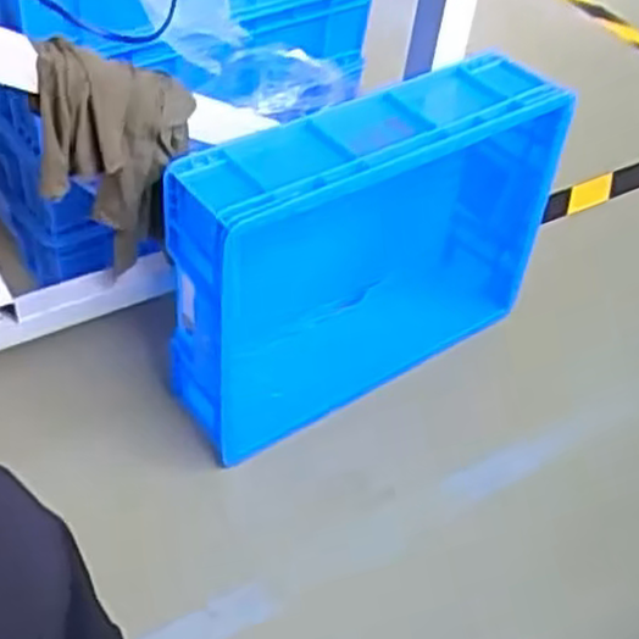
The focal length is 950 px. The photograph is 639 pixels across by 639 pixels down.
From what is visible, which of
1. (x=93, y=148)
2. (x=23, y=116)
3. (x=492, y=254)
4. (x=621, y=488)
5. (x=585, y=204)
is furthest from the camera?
(x=585, y=204)

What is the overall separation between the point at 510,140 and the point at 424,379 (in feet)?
0.86

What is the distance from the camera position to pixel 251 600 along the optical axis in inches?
32.83

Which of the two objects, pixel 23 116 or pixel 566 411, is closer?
pixel 23 116

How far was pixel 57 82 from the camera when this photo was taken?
69.9 cm

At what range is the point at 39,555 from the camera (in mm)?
389

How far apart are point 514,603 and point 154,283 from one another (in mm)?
460

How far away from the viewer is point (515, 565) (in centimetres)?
91.0

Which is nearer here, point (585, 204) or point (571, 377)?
point (571, 377)

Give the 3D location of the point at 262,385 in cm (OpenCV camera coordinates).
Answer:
(-5.8, 6.8, 96.9)

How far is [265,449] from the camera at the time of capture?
939mm

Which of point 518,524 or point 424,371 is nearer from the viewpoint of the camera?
point 518,524

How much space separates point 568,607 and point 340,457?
255mm

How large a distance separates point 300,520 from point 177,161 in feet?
1.21

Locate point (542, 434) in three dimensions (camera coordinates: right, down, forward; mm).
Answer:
(230, 119, 984)

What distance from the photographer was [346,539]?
0.92m

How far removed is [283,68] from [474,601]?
0.56 meters

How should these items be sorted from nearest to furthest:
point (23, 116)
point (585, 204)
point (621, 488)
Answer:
point (23, 116), point (621, 488), point (585, 204)

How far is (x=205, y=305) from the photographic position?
31.36 inches

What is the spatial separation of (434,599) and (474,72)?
1.676 feet

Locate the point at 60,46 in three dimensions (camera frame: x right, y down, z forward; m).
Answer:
(-0.194, -0.204, 0.703)

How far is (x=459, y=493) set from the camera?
937mm

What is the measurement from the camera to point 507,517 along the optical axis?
929 millimetres
